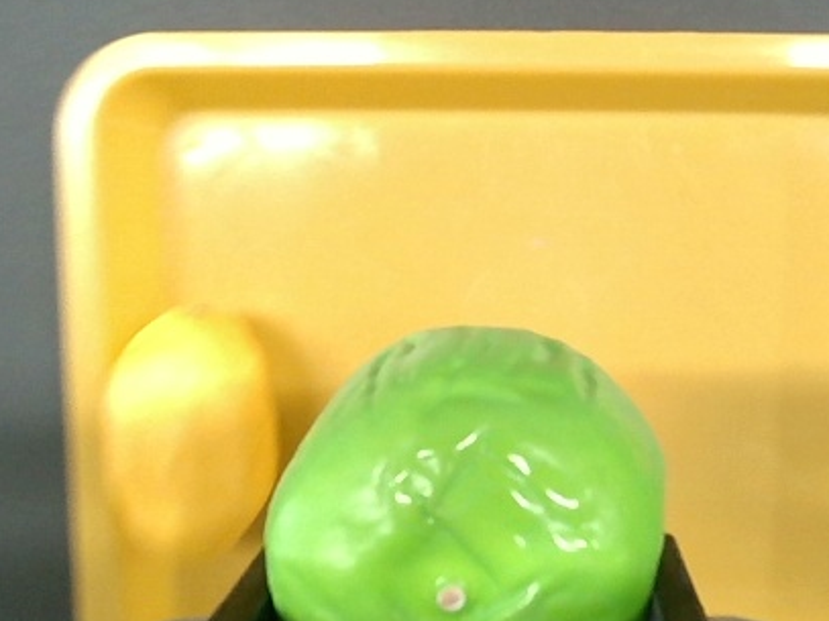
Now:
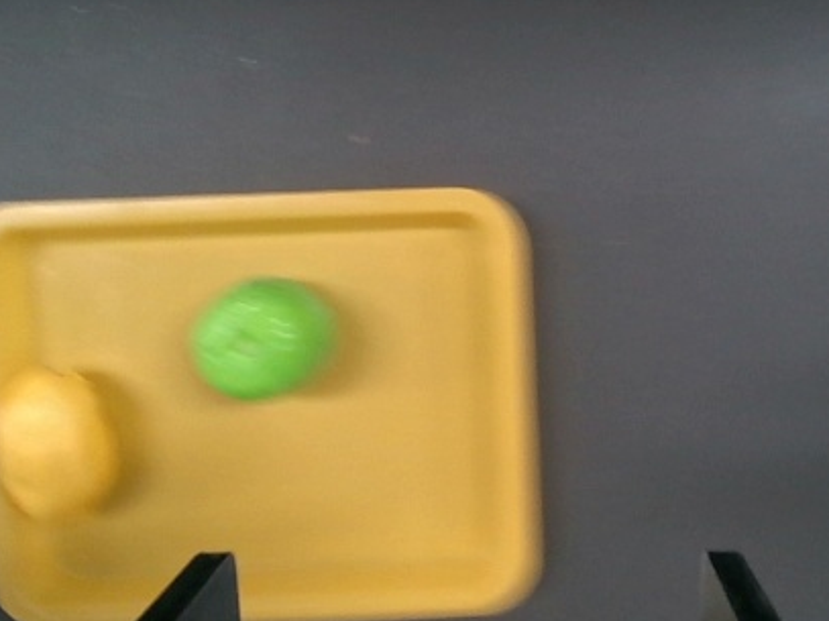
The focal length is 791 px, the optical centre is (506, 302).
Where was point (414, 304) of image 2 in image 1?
[774, 240]
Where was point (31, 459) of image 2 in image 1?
[154, 453]
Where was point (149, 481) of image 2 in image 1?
hidden
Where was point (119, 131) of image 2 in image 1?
out of view
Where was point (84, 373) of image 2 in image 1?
[243, 321]
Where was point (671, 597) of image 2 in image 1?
out of view
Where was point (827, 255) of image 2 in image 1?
out of view
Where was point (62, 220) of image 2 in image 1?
[231, 63]
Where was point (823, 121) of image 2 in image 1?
out of view
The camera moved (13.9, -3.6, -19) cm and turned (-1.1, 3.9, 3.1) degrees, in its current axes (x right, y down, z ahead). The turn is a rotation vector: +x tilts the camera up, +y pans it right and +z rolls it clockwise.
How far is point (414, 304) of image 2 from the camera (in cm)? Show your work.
Same point in image 1: (774, 240)
Lens distortion: small
With the camera's turn undone = (774, 240) rotated by (1.1, -3.9, -3.1) degrees = (712, 213)
Parallax in x = 712 - 414 = 298 px
Pixels from centre = 712 - 506 = 206 px
Depth = (focal length * move right - pixels from centre * move ahead) / parallax = (791 * 13.9 - 206 * (-19)) / 298 = (10994.9 - (-3914)) / 298 = 14908.9 / 298 = 50.0 cm
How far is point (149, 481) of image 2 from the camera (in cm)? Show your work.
Same point in image 1: hidden, so can't triangulate
Depth by eye ≈ 50.4 cm
